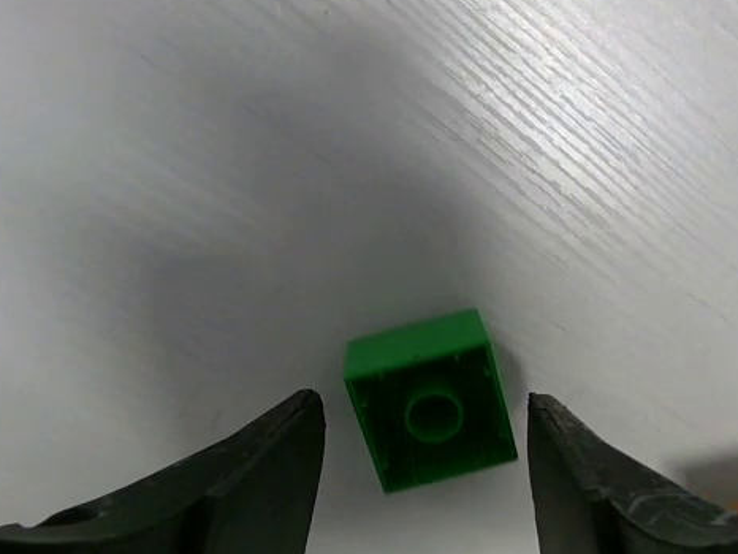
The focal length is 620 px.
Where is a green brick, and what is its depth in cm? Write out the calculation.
Position in the image: (420, 379)
Endpoints: (408, 324), (447, 476)
Span in pixels = sqrt((447 - 408)^2 + (476 - 324)^2) = 157 px
Physical span ≈ 3.6 cm
Distance from the camera = focal length * physical span / span in pixels = 620 * 3.6 / 157 = 14.2 cm
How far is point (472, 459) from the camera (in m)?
0.143
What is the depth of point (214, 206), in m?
0.134
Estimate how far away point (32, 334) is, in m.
0.141
